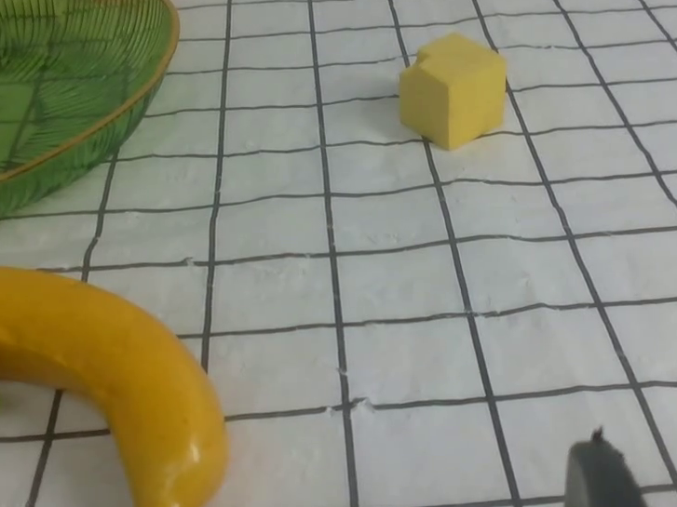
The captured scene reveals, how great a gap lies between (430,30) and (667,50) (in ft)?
0.421

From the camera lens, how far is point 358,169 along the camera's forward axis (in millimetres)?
384

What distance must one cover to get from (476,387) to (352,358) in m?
0.044

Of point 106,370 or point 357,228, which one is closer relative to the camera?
point 106,370

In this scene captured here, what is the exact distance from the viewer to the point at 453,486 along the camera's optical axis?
0.251 metres

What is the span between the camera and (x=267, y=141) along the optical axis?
0.406 m

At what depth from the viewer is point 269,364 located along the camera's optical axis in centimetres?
29.4

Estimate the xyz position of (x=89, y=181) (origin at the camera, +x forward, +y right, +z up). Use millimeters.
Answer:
(387, -112, 32)

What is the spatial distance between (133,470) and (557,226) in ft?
0.653

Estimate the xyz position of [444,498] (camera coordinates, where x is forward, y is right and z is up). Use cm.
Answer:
(24.8, 3.2, -7.3)

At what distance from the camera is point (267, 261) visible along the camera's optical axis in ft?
1.106

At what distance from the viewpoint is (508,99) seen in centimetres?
42.5

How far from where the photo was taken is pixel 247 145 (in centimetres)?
40.4

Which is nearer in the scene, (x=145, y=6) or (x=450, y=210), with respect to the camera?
(x=450, y=210)

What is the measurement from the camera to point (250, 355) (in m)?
0.297

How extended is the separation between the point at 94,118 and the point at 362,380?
218 millimetres

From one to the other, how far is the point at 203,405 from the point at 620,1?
15.04 inches

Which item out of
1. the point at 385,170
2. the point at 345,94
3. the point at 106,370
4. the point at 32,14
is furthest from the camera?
the point at 32,14

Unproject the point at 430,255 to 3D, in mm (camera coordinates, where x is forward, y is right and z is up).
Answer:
(335, 37, -1)

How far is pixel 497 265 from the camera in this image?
328mm

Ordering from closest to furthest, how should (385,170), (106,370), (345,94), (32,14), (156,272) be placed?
(106,370) → (156,272) → (385,170) → (345,94) → (32,14)
